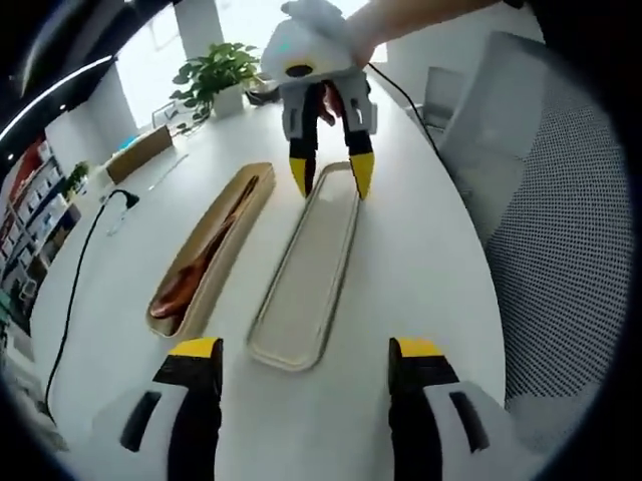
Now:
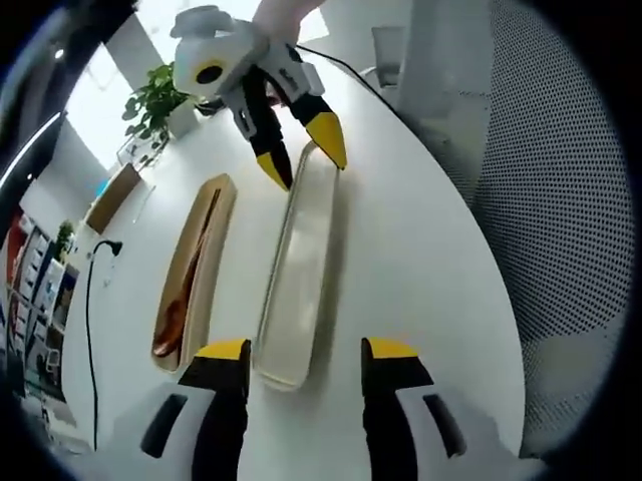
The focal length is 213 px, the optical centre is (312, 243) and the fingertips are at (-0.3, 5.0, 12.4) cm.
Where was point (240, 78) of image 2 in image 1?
[308, 83]
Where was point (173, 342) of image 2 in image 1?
[175, 307]
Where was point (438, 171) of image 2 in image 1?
[464, 217]
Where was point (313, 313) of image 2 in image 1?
[327, 310]
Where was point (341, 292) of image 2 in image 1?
[343, 299]
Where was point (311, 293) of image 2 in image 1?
[320, 292]
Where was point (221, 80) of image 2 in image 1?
[299, 79]
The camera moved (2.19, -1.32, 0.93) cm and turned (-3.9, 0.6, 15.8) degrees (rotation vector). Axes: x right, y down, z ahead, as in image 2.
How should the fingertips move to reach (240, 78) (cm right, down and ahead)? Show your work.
In image 1: (308, 83)
Lens distortion: too large to triangulate
Depth: about 14.6 cm
Right of the camera: about -6.8 cm
Down from the camera: about -15.4 cm
From the fingertips = (right, down, depth) - fingertips = (-6.8, -15.4, 14.6) - (-0.3, 5.0, 12.4) = (-6.5, -20.4, 2.2) cm
If I closed now, would that point be between the fingertips? no
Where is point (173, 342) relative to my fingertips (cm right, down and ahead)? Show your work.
In image 1: (175, 307)
Lens distortion: too large to triangulate
Depth: about 13.6 cm
Right of the camera: about -11.8 cm
Down from the camera: about 8.4 cm
From the fingertips = (right, down, depth) - fingertips = (-11.8, 8.4, 13.6) - (-0.3, 5.0, 12.4) = (-11.5, 3.4, 1.2) cm
If I closed now, would that point be between the fingertips? no
